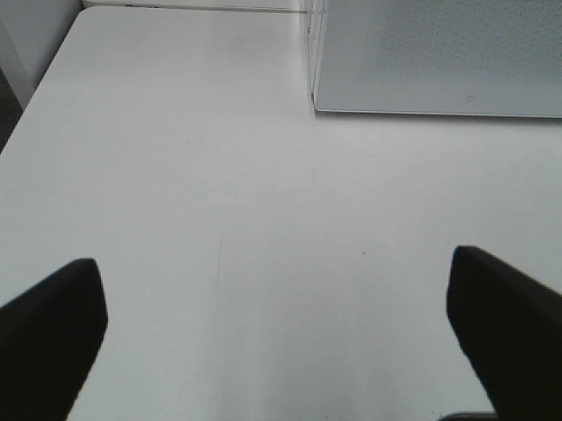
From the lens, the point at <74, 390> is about 4.2 in away.
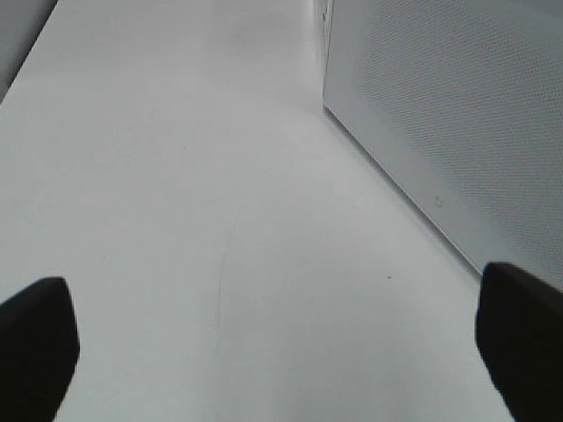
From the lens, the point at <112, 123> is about 20.2 in away.
